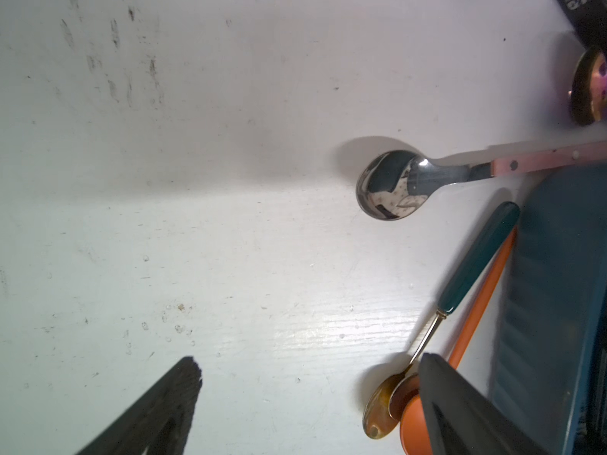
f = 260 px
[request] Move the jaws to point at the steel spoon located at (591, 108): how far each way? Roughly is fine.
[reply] right by 0.18 meters, up by 0.07 meters
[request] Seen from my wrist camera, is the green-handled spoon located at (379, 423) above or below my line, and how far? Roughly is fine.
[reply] down by 0.13 meters
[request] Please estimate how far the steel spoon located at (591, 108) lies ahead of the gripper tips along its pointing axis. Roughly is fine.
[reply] approximately 0.12 meters
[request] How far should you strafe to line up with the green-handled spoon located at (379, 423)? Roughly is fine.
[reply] right by 0.05 meters
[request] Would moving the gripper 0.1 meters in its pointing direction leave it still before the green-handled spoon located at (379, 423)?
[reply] no
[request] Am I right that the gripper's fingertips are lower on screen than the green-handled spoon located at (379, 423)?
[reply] no
